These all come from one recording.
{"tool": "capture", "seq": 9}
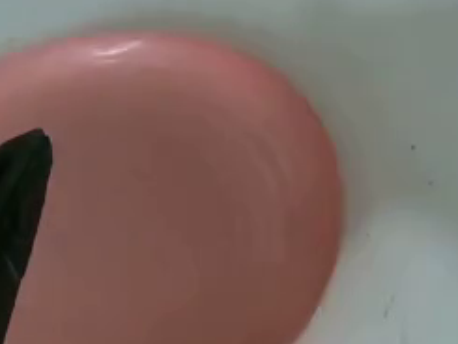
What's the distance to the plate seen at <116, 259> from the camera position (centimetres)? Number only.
18.5
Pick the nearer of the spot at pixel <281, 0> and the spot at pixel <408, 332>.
spot at pixel <408, 332>
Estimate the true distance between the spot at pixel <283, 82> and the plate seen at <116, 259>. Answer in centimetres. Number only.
7.9
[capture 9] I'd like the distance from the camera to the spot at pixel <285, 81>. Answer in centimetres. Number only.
20.5
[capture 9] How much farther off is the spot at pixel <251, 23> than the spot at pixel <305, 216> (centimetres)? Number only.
5.1
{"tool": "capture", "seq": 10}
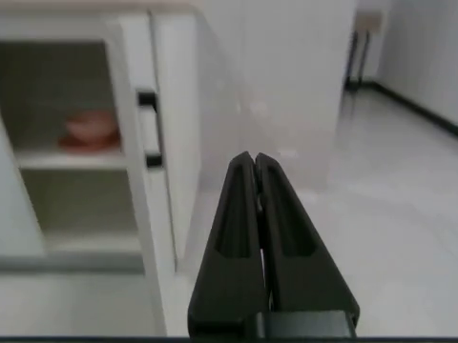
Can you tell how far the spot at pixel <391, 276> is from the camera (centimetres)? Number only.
101.1
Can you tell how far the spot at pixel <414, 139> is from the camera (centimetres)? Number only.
189.1
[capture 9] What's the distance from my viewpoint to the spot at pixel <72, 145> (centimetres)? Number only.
20.9
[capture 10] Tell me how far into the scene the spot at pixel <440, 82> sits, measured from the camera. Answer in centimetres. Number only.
211.7
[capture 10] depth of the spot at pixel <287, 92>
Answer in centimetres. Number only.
131.7
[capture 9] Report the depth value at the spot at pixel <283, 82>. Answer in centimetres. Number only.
20.4
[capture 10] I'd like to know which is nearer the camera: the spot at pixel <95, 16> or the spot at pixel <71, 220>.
spot at pixel <95, 16>
